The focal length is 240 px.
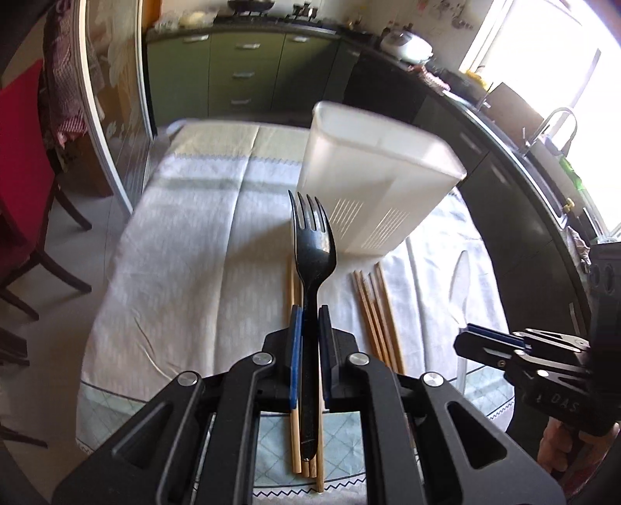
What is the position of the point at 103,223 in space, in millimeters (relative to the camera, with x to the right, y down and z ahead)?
(-1119, -168, 940)

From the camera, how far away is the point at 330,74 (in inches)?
54.75

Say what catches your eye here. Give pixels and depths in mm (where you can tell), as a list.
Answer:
- pale patterned cloth (186, 249): 253 mm
- white slotted utensil holder (373, 179): 184 mm
- red chair (23, 171)
- sink (542, 179)
- black plastic fork (313, 241): 134 mm

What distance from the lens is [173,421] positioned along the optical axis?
0.150 ft

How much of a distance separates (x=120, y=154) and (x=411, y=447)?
1157 mm

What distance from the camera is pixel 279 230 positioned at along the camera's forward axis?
295 mm

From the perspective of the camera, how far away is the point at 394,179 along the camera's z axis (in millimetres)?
182

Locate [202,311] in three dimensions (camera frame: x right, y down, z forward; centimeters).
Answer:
(-10.9, 5.8, 22.4)

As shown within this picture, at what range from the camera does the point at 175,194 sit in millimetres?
286

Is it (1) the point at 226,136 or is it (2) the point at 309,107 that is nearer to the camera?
(1) the point at 226,136

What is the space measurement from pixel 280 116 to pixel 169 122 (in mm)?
857

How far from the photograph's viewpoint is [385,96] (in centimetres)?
103.9

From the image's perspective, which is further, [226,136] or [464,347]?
[226,136]

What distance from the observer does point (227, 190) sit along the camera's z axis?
0.309m

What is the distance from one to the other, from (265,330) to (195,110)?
171.3 cm

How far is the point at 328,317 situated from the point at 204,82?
1701mm

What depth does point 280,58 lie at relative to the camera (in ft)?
3.888

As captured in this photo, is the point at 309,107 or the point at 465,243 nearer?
the point at 465,243
